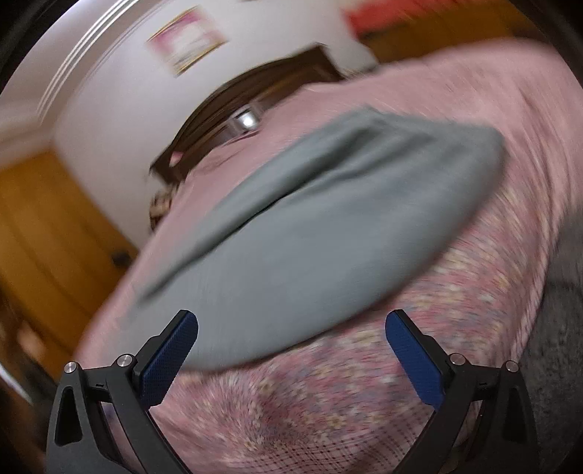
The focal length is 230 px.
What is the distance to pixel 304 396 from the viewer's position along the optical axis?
0.136m

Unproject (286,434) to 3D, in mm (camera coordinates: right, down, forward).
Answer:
(-3, 146, 123)

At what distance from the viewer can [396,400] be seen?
0.103 m

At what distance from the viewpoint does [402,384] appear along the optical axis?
0.108 meters

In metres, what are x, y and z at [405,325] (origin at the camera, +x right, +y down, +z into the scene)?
(0.052, 0.040, 0.090)

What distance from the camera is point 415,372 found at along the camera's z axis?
0.239 ft

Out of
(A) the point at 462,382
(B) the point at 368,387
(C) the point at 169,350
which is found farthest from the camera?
(B) the point at 368,387

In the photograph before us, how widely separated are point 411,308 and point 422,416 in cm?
7.8

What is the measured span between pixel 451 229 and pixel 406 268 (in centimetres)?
5.5

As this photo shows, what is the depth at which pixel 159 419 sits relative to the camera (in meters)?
0.175

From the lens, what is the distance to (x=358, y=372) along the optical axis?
129mm

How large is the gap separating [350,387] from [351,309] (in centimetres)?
5.9

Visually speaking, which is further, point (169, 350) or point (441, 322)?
point (441, 322)

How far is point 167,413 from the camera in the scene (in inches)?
7.06

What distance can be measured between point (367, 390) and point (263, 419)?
8.7 centimetres

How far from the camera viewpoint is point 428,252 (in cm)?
16.0

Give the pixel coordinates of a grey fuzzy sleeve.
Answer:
(558, 367)
